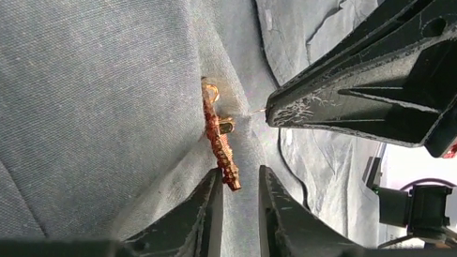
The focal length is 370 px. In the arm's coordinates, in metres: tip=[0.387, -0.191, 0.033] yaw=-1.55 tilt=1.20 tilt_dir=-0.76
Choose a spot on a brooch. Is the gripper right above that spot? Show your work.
Brooch: at (220, 137)
Where the gripper would land: (228, 173)
Error right in the picture ≈ 0.002 m
Error up in the picture ≈ 0.014 m
Picture right, in the arm's axes = (cos(yaw), sin(yaw)) = (cos(-1.55), sin(-1.55)) = (0.021, -1.000)
Picture up, in the arm's axes = (-sin(yaw), cos(yaw)) = (1.000, 0.021)
Move = error right × picture right + error up × picture up = 0.002 × (0.021, -1.000) + 0.014 × (1.000, 0.021) = (0.014, -0.002) m
Target = tip + move = (0.387, -0.191) + (0.014, -0.002) = (0.401, -0.193) m
Distance to move = √(0.014² + (-0.002)²) = 0.014 m
Lined up (within 0.02 m)? 0.014 < 0.02, so yes
